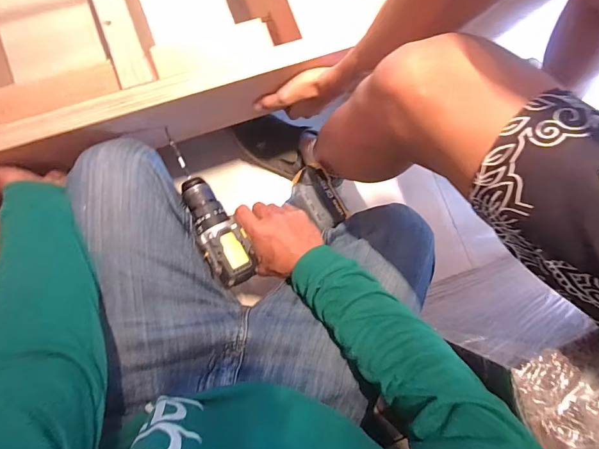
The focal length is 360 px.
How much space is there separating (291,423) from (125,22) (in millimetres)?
523

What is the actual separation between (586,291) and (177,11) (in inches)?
34.42

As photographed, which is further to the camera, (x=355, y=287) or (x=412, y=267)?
(x=412, y=267)

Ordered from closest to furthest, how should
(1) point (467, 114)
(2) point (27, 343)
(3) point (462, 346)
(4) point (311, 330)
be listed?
1. (1) point (467, 114)
2. (2) point (27, 343)
3. (3) point (462, 346)
4. (4) point (311, 330)

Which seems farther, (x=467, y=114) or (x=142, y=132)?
(x=142, y=132)

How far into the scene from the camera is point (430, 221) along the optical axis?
0.834 meters

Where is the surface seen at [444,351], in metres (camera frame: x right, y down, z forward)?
(0.153, 0.133, 0.392)

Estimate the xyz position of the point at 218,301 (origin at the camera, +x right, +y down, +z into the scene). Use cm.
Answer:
(-10.8, 10.2, 48.7)

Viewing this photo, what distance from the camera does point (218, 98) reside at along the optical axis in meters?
0.641

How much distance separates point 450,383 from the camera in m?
0.364

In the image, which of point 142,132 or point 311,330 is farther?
point 142,132

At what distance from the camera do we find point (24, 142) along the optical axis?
1.434 feet

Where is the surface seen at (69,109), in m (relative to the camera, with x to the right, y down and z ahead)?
(-0.291, -0.145, 0.448)

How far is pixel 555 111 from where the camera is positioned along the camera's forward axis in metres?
0.263

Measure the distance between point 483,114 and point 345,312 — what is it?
0.268 m

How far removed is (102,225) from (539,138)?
0.443 metres

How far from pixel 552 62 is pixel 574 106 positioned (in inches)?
16.08

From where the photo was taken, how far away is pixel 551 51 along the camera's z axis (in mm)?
575

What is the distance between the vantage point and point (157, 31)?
30.35 inches

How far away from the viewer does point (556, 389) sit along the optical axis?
1.145 ft

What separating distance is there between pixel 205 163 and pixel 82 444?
0.545 m

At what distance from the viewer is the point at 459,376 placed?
368 mm

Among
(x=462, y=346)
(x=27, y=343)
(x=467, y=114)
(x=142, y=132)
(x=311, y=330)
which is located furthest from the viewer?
(x=142, y=132)
